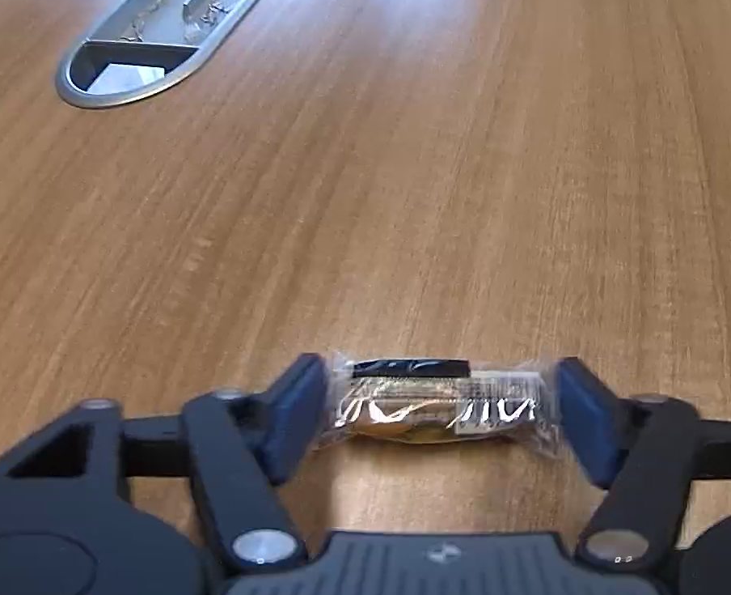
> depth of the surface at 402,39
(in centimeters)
26.9 centimeters
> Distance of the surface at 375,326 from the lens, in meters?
0.185 meters
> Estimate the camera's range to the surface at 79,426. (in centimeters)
9.2 centimeters
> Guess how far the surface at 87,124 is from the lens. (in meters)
0.249 meters
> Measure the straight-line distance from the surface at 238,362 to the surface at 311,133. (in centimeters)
10.1 centimeters
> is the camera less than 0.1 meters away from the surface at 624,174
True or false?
false
